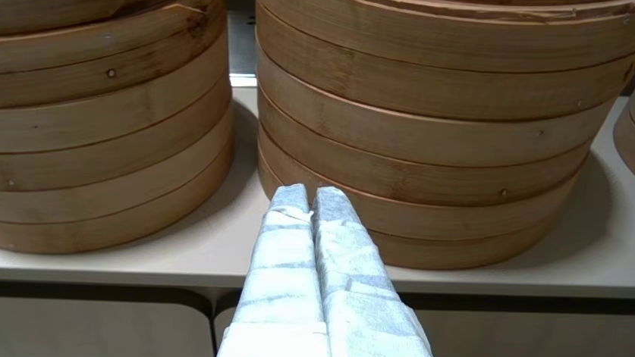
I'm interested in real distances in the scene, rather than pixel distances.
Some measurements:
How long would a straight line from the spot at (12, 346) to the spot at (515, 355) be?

Approximately 42.6 centimeters.

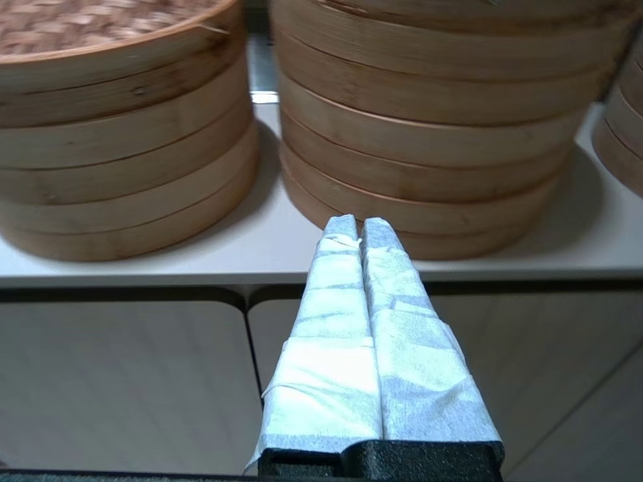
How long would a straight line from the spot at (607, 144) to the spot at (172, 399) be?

Approximately 53.8 centimeters.

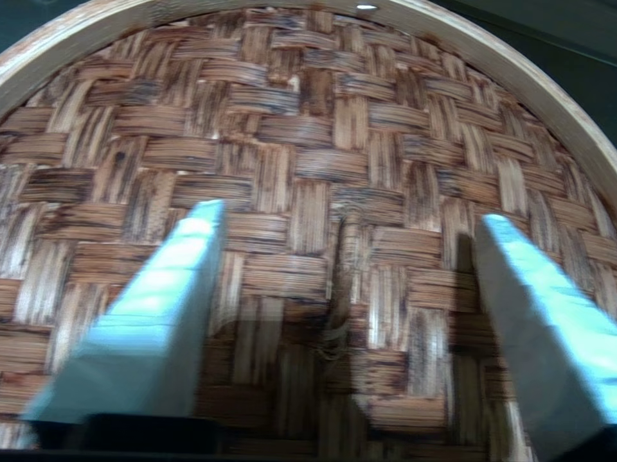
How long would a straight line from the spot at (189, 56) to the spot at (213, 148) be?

Approximately 4.9 centimeters.

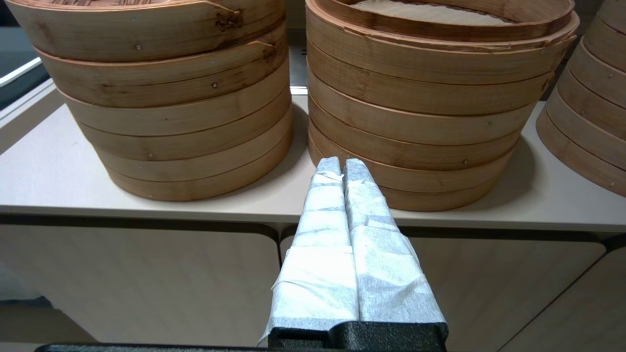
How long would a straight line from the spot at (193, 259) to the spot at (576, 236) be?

Approximately 46.7 centimeters.

